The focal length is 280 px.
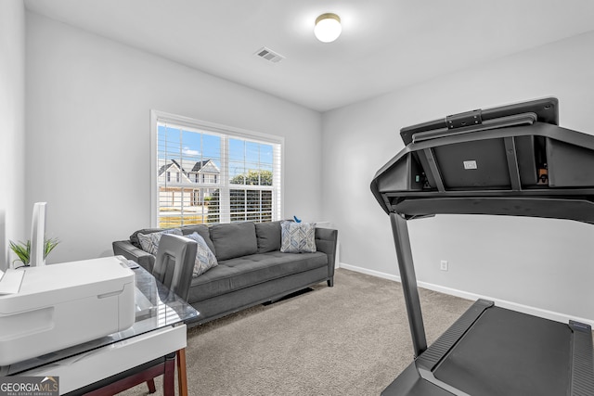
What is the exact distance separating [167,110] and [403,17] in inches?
102

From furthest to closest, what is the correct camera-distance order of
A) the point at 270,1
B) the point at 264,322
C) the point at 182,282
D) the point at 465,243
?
1. the point at 465,243
2. the point at 264,322
3. the point at 270,1
4. the point at 182,282

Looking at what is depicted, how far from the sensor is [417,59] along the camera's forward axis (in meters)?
3.11

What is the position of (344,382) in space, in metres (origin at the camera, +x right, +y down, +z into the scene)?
(0.31, 1.21, 1.80)

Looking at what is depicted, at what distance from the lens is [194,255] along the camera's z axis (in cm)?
150

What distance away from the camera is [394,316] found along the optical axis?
277cm

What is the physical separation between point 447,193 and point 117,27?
3.14 metres

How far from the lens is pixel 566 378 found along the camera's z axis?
4.32 ft

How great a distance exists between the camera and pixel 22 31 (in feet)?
7.18

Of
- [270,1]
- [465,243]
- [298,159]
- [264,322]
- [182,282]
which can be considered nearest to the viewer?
[182,282]

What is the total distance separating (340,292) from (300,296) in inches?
20.6

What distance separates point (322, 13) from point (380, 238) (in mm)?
3003

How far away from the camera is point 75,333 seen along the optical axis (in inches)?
32.4

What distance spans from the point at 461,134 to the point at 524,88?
8.88ft

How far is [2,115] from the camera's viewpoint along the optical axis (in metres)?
1.50

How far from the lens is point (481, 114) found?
102cm

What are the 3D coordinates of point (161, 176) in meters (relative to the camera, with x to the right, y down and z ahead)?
(-1.58, -0.25, 3.20)

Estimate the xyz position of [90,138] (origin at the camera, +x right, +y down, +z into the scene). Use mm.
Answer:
(-1994, -574, 2656)

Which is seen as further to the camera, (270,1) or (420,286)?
(420,286)

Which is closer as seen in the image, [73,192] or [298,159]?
[73,192]

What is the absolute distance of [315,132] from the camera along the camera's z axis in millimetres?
4941

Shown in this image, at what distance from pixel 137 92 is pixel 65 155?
946 millimetres
